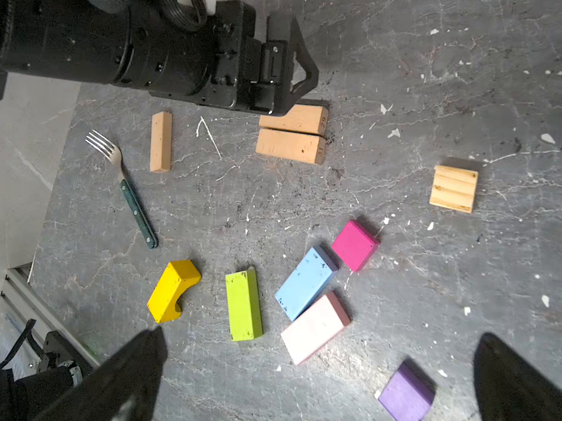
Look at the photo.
Q: Viewing the camera frame through a mirror by mistake, on which side of the gripper would the yellow block at (181, 277) seem to be, left or right? Answer in JSON.
A: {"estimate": "right"}
Q: Suppose someone pokes the yellow block at (181, 277) so it slides left in the picture; does it go away from the centre or toward the centre of the frame? Answer in JSON.
A: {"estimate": "away from the centre"}
Q: Would sliding the purple block at (405, 397) leftward in the image start closing the horizontal gap to the light blue block at (316, 267)? Answer in JSON.
A: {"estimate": "yes"}
Q: A vertical line sweeps across the photo from left to right. Which does it reach last, the purple block at (405, 397) or the light blue block at (316, 267)? Answer in JSON.
A: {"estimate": "the purple block"}
